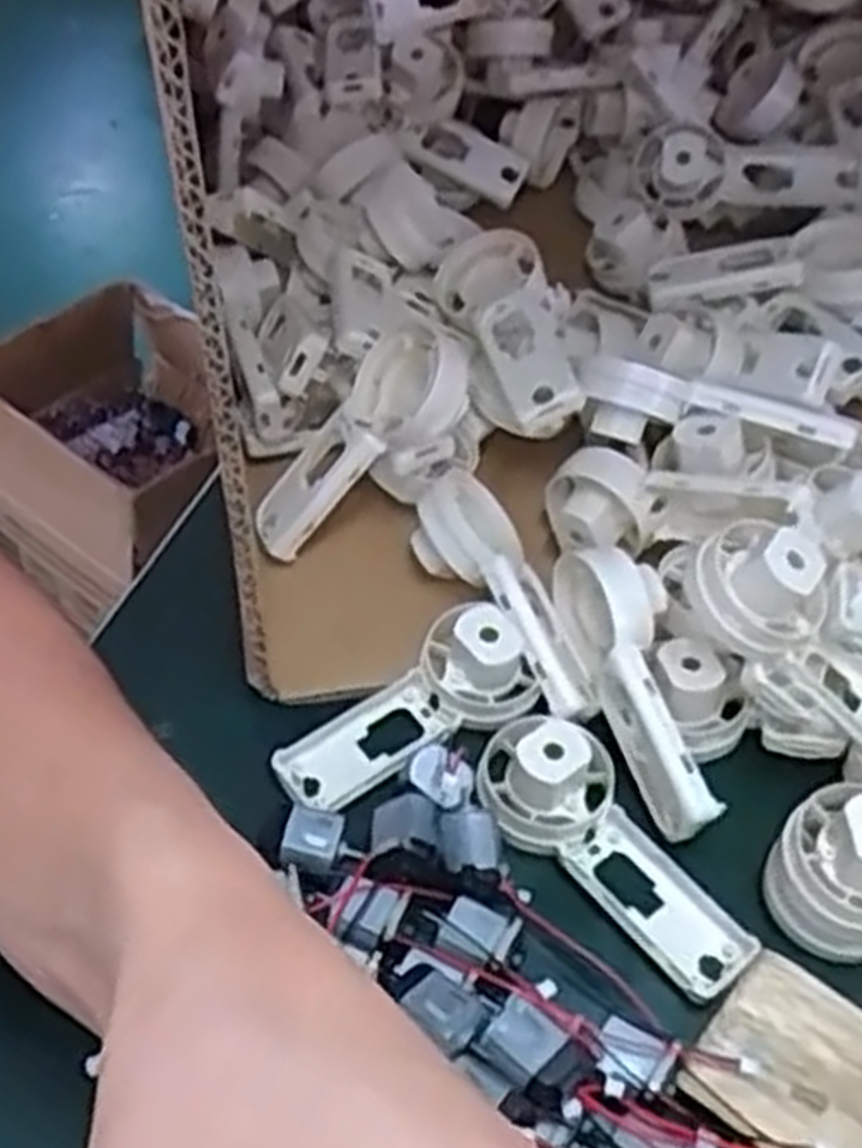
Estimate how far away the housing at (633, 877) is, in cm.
35.5
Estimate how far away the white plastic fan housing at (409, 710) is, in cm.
38.2
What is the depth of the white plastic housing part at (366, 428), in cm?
41.9
